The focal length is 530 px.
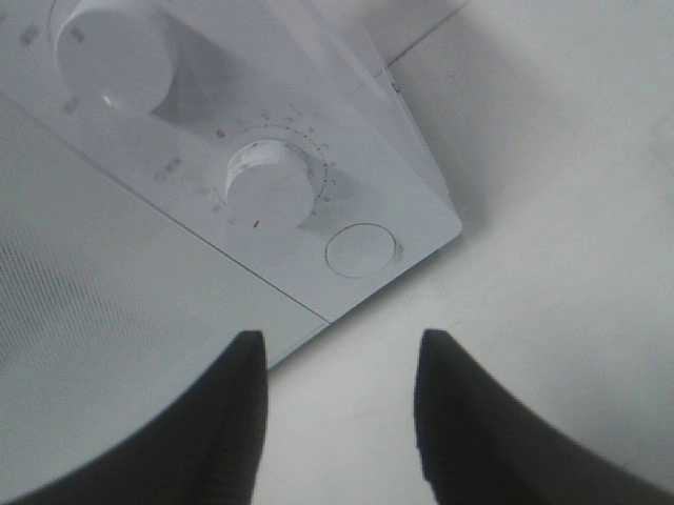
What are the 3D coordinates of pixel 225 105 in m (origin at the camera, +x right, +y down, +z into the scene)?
(-0.044, -0.050, 0.206)

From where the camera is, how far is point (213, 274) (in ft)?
0.85

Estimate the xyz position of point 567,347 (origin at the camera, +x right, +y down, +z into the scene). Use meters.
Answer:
(0.092, 0.046, 0.212)

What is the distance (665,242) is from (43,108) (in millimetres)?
245

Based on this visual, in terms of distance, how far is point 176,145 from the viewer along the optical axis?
213 millimetres

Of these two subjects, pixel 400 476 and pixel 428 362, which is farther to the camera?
pixel 400 476

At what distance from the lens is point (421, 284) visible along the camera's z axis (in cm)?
28.6

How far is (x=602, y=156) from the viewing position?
256 mm

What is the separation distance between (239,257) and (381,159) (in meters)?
0.08

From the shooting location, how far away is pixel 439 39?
17.09 inches

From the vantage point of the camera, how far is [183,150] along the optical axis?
0.707ft

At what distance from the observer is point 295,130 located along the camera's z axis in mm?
216

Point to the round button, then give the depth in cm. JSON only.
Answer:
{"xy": [360, 249], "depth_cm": 26.1}

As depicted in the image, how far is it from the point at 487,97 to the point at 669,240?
0.17 meters

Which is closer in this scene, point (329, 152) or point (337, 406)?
point (329, 152)

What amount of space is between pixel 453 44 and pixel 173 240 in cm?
28.2

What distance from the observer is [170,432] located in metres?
0.08
